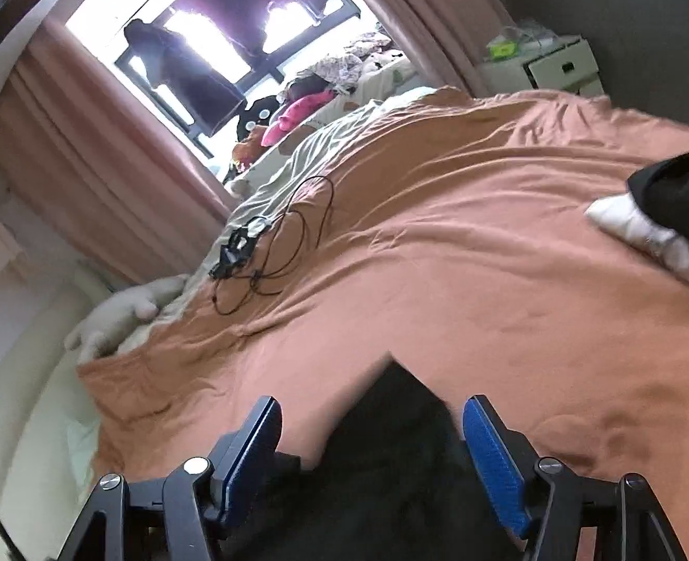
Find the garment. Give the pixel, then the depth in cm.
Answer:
(391, 454), 22.2 cm

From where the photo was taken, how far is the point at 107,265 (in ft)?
4.651

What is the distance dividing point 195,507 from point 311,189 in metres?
0.670

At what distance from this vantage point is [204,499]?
0.200 feet

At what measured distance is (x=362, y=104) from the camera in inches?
51.14

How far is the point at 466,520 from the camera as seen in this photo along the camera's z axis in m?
0.151

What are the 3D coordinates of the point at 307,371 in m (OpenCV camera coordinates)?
(-0.046, 0.110, 0.383)

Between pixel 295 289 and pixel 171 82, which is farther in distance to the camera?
pixel 171 82

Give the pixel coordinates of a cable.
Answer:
(282,240)

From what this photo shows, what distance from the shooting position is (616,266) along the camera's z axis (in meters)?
0.195

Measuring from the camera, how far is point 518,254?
0.279 metres

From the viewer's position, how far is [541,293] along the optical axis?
0.234 metres

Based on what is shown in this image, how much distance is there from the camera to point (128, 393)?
0.781m

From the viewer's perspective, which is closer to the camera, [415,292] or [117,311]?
[415,292]

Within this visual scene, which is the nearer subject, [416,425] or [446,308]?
[416,425]

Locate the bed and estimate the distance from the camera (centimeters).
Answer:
(470, 250), 33.5 centimeters

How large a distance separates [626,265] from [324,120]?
137.9 cm

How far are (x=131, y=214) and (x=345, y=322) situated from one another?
4.783 ft

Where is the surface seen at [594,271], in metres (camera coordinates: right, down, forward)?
(0.204, -0.014, 0.208)

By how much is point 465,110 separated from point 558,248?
44.1 centimetres
